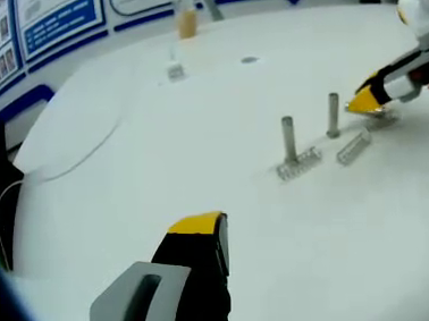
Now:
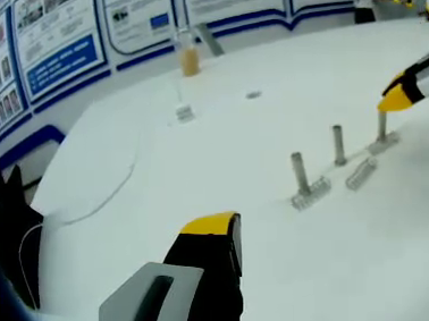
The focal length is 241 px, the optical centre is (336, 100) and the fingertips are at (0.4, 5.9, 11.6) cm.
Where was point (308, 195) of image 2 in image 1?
[295, 165]
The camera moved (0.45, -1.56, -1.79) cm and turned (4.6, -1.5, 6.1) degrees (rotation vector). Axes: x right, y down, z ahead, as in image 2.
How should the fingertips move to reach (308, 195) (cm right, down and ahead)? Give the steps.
Same point in image 1: (295, 165)
Lens distortion: small
Without the rotation = (295, 165) rotated by (-4.6, 1.5, -6.1) degrees = (309, 190)
Parallax in y = 190 − 195 = -5 px, too small to triangulate
Estimated depth ≈ 26.8 cm
Right of the camera ≈ -3.3 cm
Down from the camera ≈ 11.2 cm
Offset = (right, down, depth) − fingertips = (-3.3, 11.2, 26.8) − (0.4, 5.9, 11.6) = (-3.7, 5.3, 15.2) cm
Is that point where the fingertips would close? no
